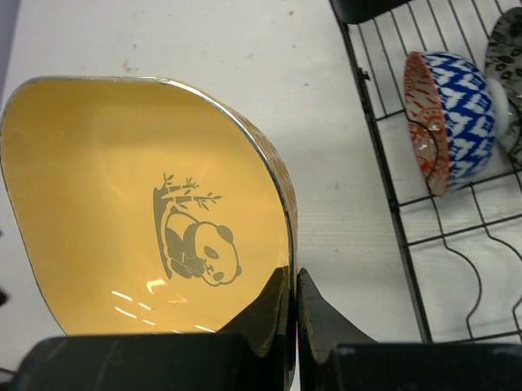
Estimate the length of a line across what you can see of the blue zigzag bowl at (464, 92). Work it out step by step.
True size ~ 8.5 cm
Opposite edges: (452, 54), (479, 171)
Size in pixels = sqrt((479 - 452)**2 + (171 - 54)**2) = 120 px
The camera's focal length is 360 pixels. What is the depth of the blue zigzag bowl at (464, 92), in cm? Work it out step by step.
Depth = focal length * true size / size in pixels = 360 * 8.5 / 120 = 25.5 cm
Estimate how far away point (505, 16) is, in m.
0.263
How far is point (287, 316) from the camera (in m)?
0.101
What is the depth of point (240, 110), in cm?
44.0
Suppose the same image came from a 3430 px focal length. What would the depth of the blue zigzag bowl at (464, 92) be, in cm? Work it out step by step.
Depth = focal length * true size / size in pixels = 3430 * 8.5 / 120 = 243.0 cm
